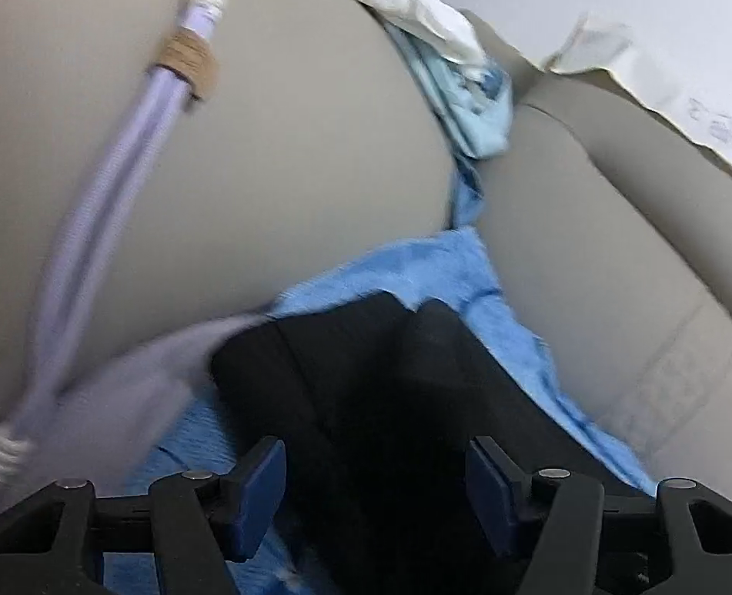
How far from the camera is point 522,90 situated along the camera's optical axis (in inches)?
30.36

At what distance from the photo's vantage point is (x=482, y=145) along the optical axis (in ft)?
2.167

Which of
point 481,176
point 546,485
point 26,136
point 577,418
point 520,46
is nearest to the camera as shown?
point 546,485

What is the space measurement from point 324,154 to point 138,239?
0.518ft

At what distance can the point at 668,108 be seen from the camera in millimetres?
681

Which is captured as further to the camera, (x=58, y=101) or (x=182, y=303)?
(x=182, y=303)

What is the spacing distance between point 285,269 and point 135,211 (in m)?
0.128

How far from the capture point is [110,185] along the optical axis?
0.517ft

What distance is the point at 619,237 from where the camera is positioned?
665mm

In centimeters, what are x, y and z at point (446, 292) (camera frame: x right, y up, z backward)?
(7.9, 0.5, -56.1)

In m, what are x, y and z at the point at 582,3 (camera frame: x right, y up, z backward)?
(0.356, 0.495, -0.827)

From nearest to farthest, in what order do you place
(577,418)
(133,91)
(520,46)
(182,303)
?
(133,91) < (182,303) < (577,418) < (520,46)

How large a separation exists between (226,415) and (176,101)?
0.386ft

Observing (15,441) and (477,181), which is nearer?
(15,441)

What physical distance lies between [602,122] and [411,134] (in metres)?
0.350

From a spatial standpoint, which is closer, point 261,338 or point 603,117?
point 261,338

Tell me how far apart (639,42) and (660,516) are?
2.726ft

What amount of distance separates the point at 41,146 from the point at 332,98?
21.2 centimetres

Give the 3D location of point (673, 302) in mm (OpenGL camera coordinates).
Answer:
(382, -3, -646)

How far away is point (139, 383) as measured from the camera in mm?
200

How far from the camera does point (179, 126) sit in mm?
186

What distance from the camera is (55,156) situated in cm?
14.7

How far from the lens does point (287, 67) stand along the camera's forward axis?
27.0cm
